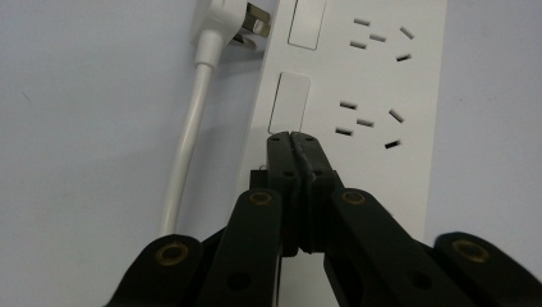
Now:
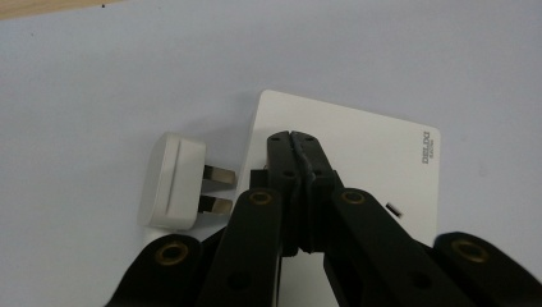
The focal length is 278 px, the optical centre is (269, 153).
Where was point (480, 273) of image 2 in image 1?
on the gripper
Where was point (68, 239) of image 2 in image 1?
[130, 64]
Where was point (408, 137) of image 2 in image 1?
out of view
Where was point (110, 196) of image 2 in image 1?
[163, 33]
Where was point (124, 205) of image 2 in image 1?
[175, 40]
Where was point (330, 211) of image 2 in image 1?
on the gripper
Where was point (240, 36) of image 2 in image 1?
out of view
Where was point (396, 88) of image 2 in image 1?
out of view
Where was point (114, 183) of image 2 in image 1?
[166, 23]
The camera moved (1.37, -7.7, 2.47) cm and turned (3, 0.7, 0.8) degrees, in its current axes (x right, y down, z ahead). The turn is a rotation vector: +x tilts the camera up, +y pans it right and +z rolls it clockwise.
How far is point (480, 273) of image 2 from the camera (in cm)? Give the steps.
Same point in image 1: it moves with the camera, so can't triangulate
Estimated depth ≈ 5.2 cm
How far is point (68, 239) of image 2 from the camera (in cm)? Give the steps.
Same point in image 1: (130, 64)
Lens distortion: small
Corrected for the turn = (130, 64) rotated by (-3, -0.7, -0.8) degrees = (127, 81)
Parallax in y = 81 − 239 = -158 px
Pixels from centre = 81 − 153 = -72 px
Depth = (focal length × move down − pixels from centre × move ahead) ÷ parallax = (278 × (-7.7) − (-72) × 2.47) ÷ (-158) = (-2140.6 − (-177.84)) ÷ (-158) = -1962.76 ÷ (-158) = 12.4 cm
